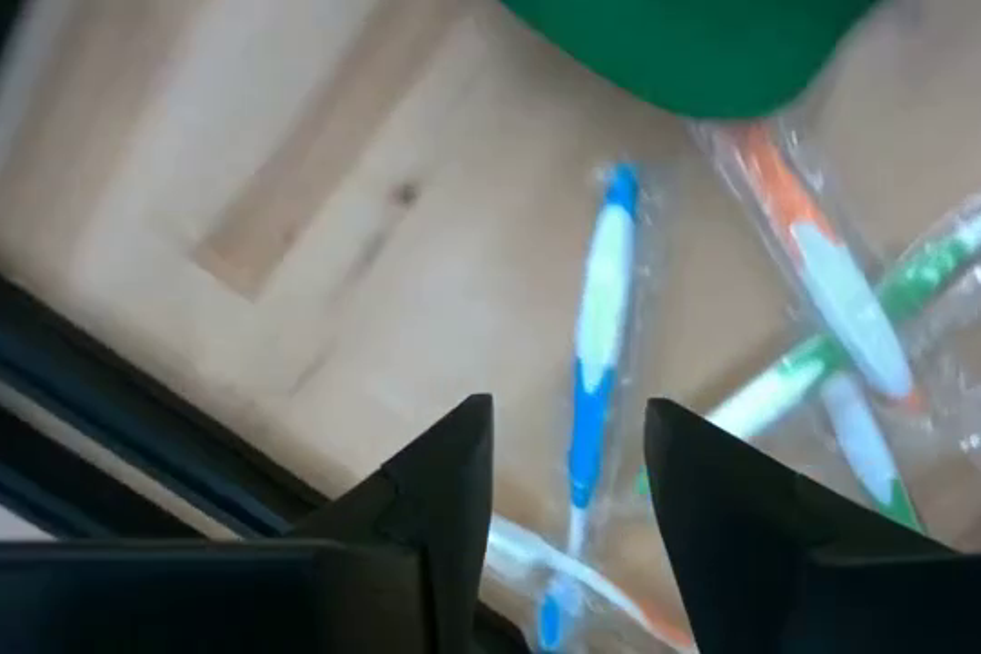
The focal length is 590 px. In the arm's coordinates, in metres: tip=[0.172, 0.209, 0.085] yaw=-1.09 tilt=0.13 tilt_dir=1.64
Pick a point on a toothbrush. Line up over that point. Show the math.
Toothbrush: pixel (607, 293)
Going straight down, the gripper lands at: (584, 322)
Error right in the picture ≈ 0.007 m
Error up in the picture ≈ 0.009 m
Picture right, in the arm's axes = (cos(yaw), sin(yaw)) = (cos(-1.09), sin(-1.09)) = (0.462, -0.887)
Picture up, in the arm's axes = (-sin(yaw), cos(yaw)) = (0.887, 0.462)
Move = error right × picture right + error up × picture up = 0.007 × (0.462, -0.887) + 0.009 × (0.887, 0.462) = (0.011, -0.002) m
New position = tip + move = (0.172, 0.209) + (0.011, -0.002) = (0.183, 0.207) m
Distance to move = √(0.011² + (-0.002)²) = 0.011 m
Lined up before the move (within 0.02 m)? 0.011 < 0.02, so yes
